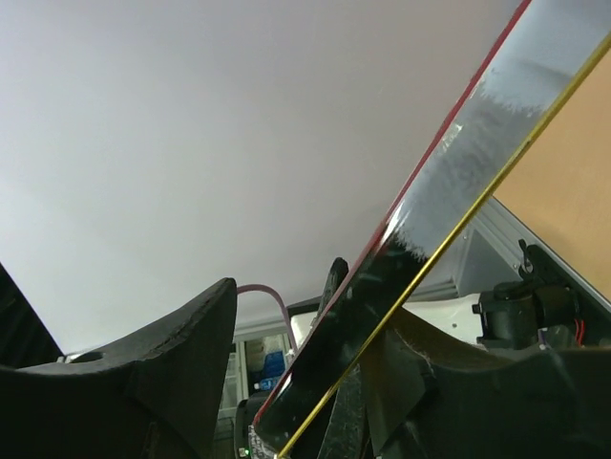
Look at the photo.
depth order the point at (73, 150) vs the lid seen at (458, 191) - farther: the point at (73, 150)
